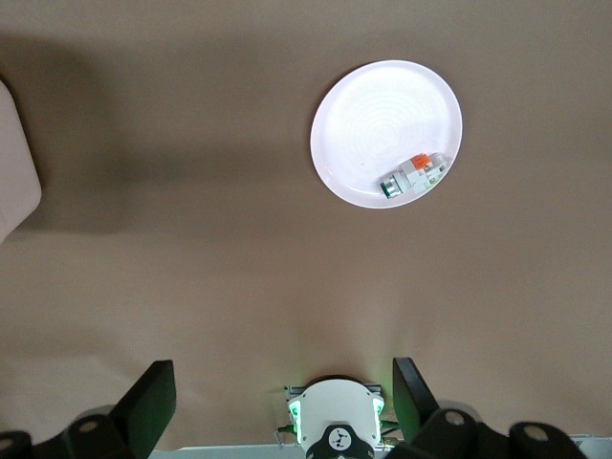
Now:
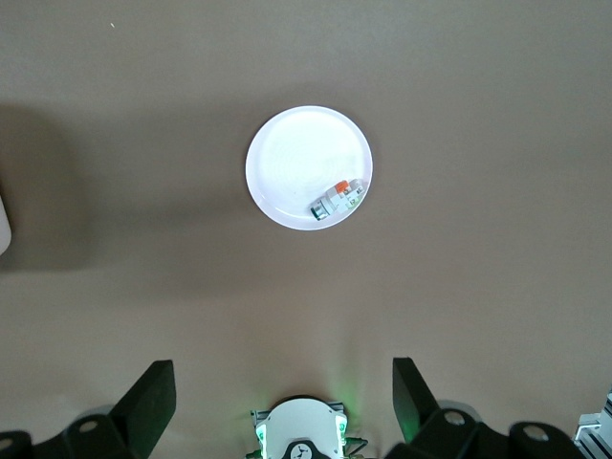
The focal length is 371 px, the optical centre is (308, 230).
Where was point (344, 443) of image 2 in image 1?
[380, 426]
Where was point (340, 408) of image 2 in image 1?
[377, 390]
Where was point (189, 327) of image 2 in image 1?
[229, 301]
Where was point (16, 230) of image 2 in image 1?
[46, 187]
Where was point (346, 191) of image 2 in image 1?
[427, 168]
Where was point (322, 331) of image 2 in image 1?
[371, 314]
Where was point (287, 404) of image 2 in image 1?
[323, 383]
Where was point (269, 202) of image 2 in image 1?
[332, 172]
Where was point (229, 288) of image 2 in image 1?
[275, 263]
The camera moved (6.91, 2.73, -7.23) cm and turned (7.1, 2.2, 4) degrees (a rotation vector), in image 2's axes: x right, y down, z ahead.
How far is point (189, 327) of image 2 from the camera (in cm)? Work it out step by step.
Match in image 1: (229, 301)
Lens distortion: small
Corrected for the turn = (229, 301) rotated by (-7.1, -2.2, -4) degrees = (218, 357)
Shift in y = 357 − 327 = 30 px
Pixels from centre = 357 − 230 = 127 px
Depth = (focal length × move down − pixels from centre × move ahead) / shift = (371 × 2.73 − 127 × (-7.23)) / 30 = (1012.83 − (-918.21)) / 30 = 1931.04 / 30 = 64.4 cm
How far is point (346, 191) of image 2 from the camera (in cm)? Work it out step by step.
Match in image 1: (427, 168)
Lens distortion: small
Corrected for the turn = (427, 168) rotated by (-7.1, -2.2, -4) degrees = (407, 208)
Shift in x = 407 − 346 = 61 px
Pixels from centre = 407 − 308 = 99 px
Depth = (focal length × move right − pixels from centre × move ahead) / shift = (371 × 6.91 − 99 × (-7.23)) / 61 = (2563.61 − (-715.77)) / 61 = 3279.38 / 61 = 53.8 cm
